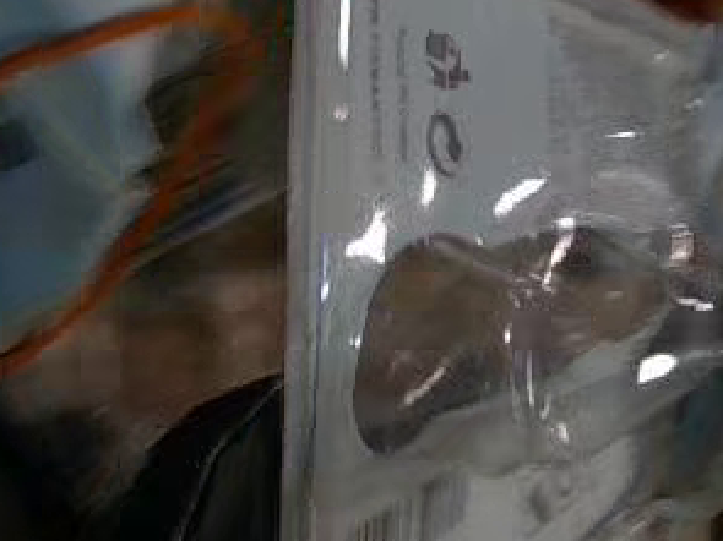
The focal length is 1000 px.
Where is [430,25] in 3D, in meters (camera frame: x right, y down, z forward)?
(0.009, -0.031, 0.124)

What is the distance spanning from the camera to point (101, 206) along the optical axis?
110 millimetres

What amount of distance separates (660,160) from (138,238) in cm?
11.9

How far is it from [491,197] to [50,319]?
0.197 ft

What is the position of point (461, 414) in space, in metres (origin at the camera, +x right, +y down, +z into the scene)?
(0.013, 0.019, 0.132)

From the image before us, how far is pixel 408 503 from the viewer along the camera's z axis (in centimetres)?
12.4

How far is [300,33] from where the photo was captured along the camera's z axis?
0.107 m

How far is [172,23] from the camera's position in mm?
118

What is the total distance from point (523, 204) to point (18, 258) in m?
0.072

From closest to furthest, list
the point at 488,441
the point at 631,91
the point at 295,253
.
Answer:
the point at 295,253
the point at 488,441
the point at 631,91

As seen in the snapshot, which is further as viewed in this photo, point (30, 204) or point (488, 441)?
point (488, 441)

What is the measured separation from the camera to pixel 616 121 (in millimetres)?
179

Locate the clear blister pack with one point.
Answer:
(461, 343)

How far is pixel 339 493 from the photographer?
10.9 cm

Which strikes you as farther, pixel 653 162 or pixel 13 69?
pixel 653 162

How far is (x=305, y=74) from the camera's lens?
0.106m

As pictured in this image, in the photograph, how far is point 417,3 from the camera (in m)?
0.121

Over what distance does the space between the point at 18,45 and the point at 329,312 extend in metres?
0.040
